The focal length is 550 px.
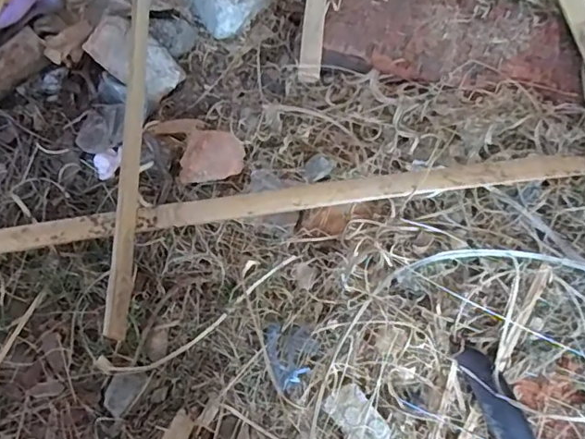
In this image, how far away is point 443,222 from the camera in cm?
59.3

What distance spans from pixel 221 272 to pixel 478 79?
1.109ft

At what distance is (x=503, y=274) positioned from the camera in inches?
22.57

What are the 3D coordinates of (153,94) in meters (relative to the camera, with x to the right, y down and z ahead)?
(-0.152, -0.135, 0.582)

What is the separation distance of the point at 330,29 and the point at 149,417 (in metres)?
0.451

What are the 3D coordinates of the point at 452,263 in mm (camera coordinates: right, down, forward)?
(158, 46, 581)

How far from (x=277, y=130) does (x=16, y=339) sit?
34.6 cm

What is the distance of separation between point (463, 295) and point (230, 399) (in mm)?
252

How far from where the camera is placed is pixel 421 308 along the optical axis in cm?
56.5

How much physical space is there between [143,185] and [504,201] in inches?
14.77

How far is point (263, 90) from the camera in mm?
641

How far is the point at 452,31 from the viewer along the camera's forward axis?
624 mm

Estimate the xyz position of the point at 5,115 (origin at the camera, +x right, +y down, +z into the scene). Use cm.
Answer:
(-33.0, -12.0, 59.5)

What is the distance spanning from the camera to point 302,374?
20.99 inches

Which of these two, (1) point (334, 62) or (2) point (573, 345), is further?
(1) point (334, 62)

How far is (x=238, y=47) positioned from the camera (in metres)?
0.661

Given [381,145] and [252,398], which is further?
[381,145]

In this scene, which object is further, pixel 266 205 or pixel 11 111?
pixel 11 111

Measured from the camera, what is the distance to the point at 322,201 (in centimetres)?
51.2

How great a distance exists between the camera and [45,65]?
0.616 metres

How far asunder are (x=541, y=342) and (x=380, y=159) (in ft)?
0.769
